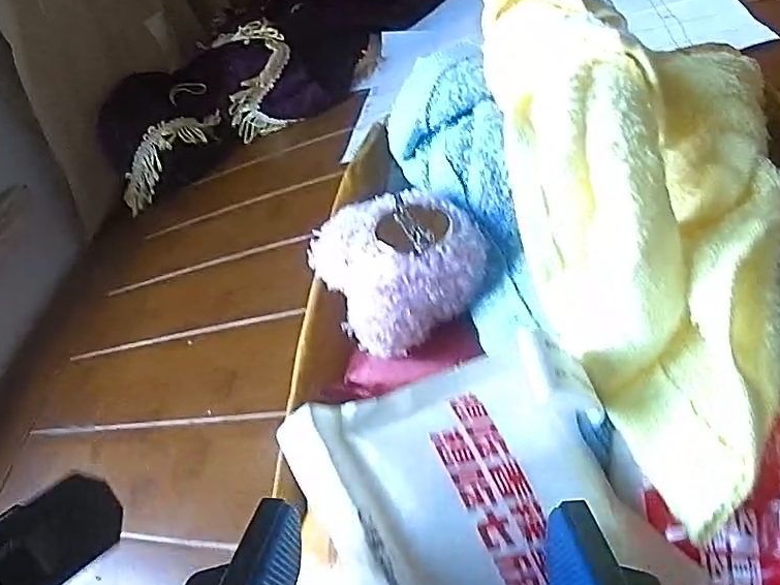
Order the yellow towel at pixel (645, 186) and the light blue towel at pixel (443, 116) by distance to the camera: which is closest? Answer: The yellow towel
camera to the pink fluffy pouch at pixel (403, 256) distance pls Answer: 18.0 centimeters
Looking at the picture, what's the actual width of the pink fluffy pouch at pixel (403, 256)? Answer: 4.4 centimeters
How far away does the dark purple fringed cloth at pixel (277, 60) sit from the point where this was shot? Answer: 48.1 centimeters
